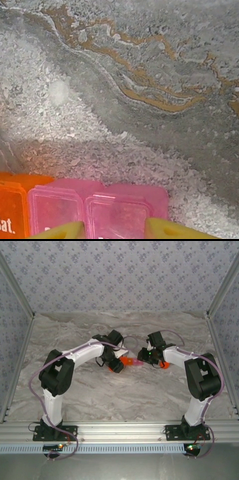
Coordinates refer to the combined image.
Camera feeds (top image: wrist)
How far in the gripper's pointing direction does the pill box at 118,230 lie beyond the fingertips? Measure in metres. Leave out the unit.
0.005
